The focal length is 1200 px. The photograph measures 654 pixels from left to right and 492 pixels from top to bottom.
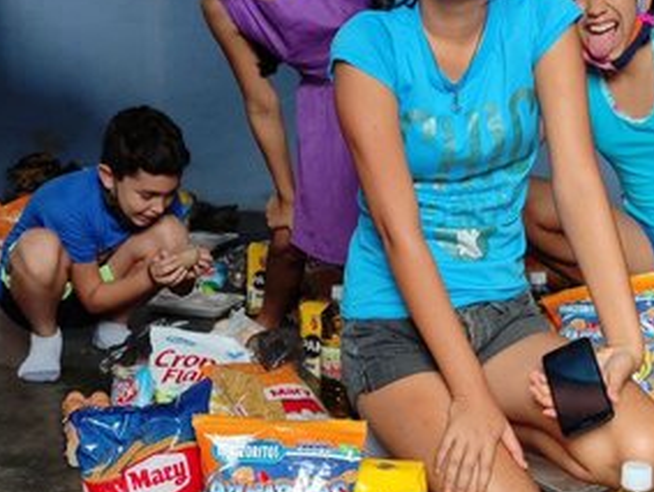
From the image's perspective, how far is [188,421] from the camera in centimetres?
210

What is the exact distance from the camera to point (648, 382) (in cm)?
264

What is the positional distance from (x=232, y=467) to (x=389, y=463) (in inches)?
10.2

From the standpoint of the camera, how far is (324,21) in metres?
3.02

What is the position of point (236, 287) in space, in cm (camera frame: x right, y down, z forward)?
(-33, 15, 441)

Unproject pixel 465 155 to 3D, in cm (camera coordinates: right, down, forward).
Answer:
(26, -17, 228)

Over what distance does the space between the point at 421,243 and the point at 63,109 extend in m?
4.13

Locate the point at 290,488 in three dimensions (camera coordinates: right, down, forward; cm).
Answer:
(-6, 39, 190)

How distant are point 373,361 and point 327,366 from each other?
0.66 m

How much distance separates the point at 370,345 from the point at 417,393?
169 mm

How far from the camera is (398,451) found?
7.40 feet

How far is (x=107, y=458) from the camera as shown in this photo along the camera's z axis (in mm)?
2031

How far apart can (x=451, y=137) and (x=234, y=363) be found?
859 millimetres

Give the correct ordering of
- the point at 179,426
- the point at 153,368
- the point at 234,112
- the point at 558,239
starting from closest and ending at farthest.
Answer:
the point at 179,426 < the point at 153,368 < the point at 558,239 < the point at 234,112

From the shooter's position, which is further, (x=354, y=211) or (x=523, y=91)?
(x=354, y=211)

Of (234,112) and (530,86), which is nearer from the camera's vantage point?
(530,86)

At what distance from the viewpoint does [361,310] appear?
2396 millimetres

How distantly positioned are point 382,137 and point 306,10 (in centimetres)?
94

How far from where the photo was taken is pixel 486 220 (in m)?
2.38

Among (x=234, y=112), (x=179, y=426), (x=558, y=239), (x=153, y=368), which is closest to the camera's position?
(x=179, y=426)

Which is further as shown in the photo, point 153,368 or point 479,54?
point 153,368

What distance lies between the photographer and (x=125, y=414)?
2.10 metres

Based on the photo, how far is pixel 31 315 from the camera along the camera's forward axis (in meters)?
3.51
